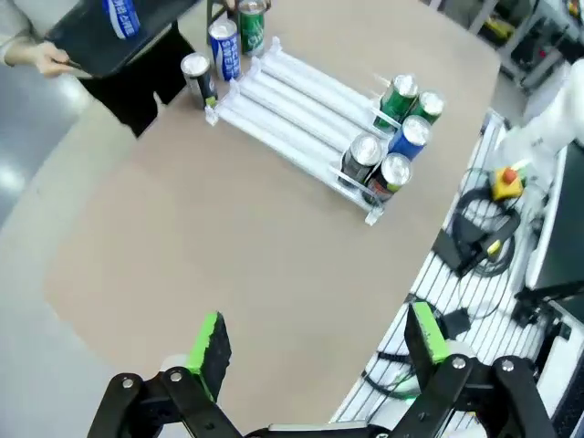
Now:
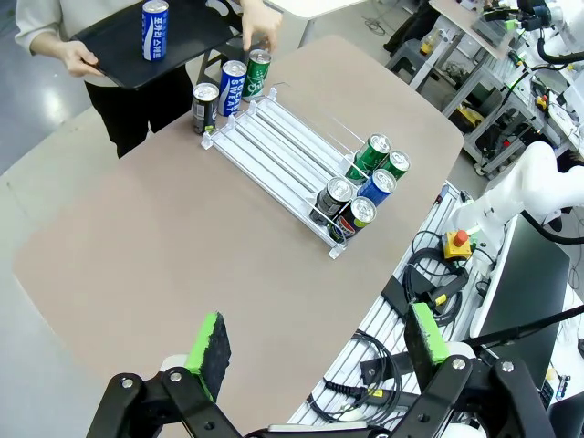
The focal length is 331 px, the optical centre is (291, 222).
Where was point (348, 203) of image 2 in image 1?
[378, 165]
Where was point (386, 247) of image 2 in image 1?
[429, 201]
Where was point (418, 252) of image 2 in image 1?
[466, 194]
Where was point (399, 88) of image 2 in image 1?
[418, 11]
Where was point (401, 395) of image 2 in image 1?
hidden
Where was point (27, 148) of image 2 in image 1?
[47, 148]
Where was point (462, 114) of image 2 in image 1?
[491, 27]
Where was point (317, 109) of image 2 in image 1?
[329, 51]
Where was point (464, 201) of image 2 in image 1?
[508, 129]
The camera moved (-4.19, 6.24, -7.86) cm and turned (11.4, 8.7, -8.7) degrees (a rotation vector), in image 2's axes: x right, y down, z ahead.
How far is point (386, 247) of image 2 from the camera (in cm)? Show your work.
Match in image 1: (429, 201)
Lens distortion: too large to triangulate
Depth by eye ≈ 72.2 cm
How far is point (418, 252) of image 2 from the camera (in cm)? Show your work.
Match in image 1: (466, 194)
Lens distortion: too large to triangulate
Depth by eye ≈ 91.7 cm
